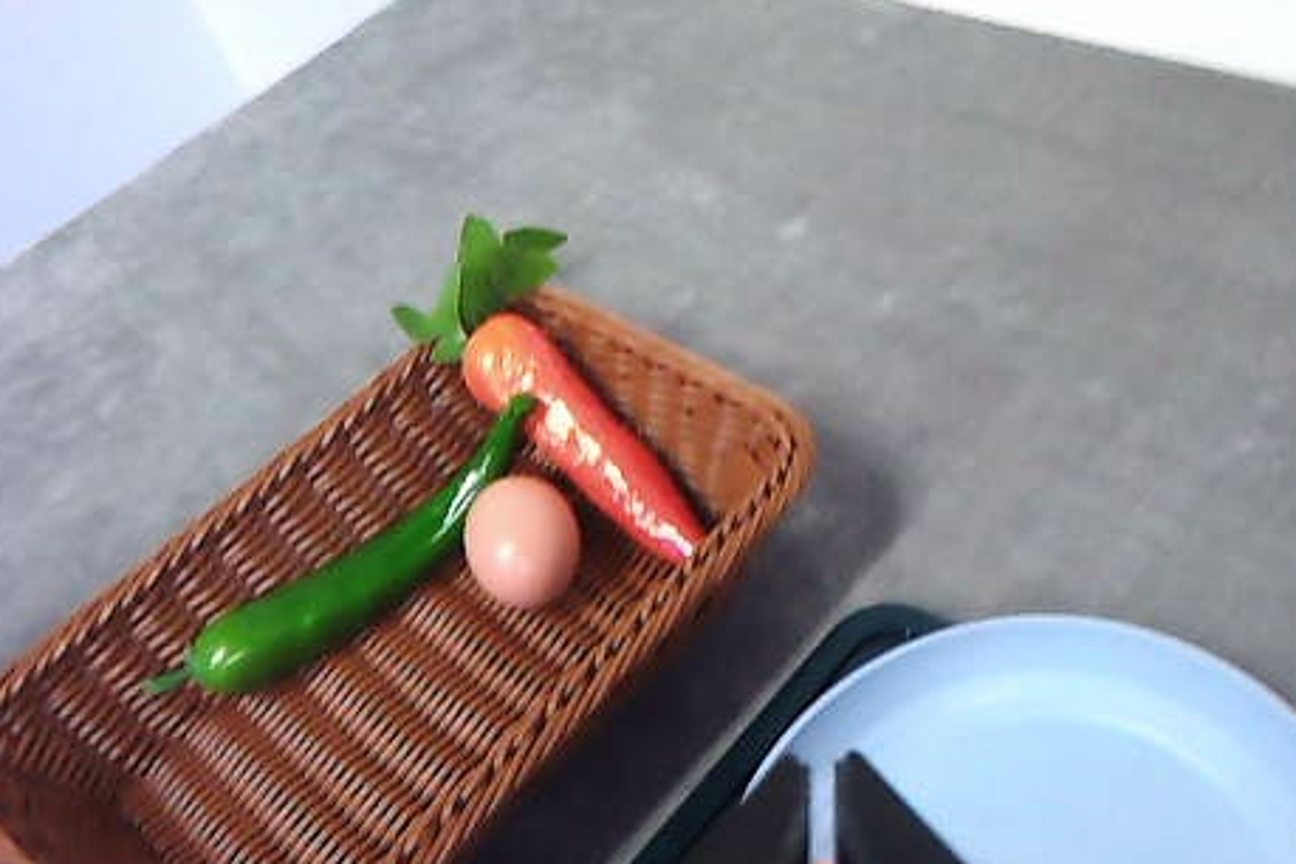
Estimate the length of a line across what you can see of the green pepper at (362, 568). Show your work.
Actual span ≈ 14.1 cm
Edges: (203, 686), (512, 458)
Apparent span = √((512 − 203)² + (686 − 458)²) = 384 px
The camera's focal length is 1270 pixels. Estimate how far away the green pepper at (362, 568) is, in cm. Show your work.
Distance from the camera = focal length × actual span ÷ apparent span = 1270 × 14.1 ÷ 384 = 46.6 cm
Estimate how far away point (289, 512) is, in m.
0.510
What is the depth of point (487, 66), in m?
0.820
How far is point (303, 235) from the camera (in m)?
0.730
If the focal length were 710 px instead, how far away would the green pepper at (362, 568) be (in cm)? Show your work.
Distance from the camera = focal length × actual span ÷ apparent span = 710 × 14.1 ÷ 384 = 26.1 cm
